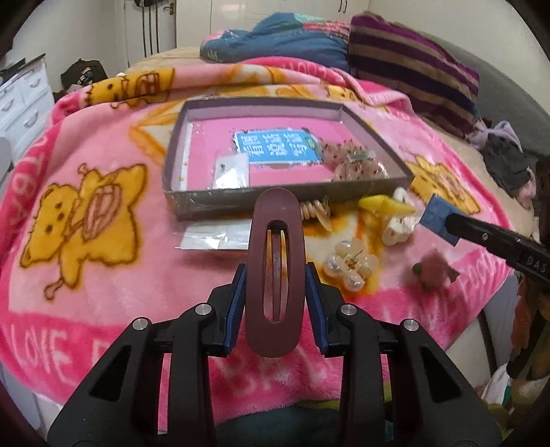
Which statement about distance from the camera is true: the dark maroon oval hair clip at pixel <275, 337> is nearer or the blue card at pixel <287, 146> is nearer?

the dark maroon oval hair clip is nearer

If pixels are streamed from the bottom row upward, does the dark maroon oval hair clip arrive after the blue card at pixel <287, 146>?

no

